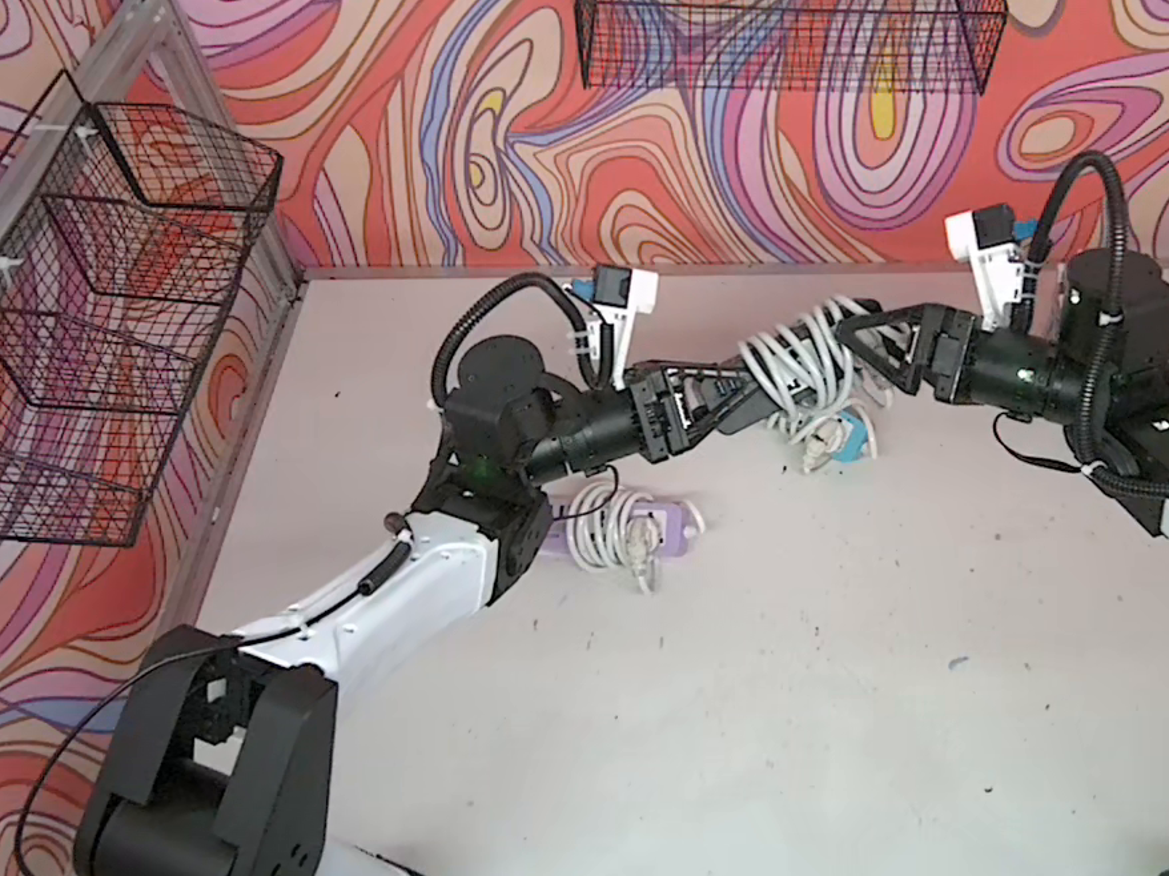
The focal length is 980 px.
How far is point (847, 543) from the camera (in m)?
0.98
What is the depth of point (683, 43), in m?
1.03
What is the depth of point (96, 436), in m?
0.75
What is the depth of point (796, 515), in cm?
100.5
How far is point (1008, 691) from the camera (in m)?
0.89
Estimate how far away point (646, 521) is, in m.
0.91
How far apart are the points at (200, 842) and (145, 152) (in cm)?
75.1
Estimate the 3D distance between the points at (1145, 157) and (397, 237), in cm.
91.0
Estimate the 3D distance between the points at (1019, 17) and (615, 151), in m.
0.46
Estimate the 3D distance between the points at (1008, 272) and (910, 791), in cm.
45.1
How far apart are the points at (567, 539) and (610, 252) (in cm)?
44.6
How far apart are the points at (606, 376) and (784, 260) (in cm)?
61.6
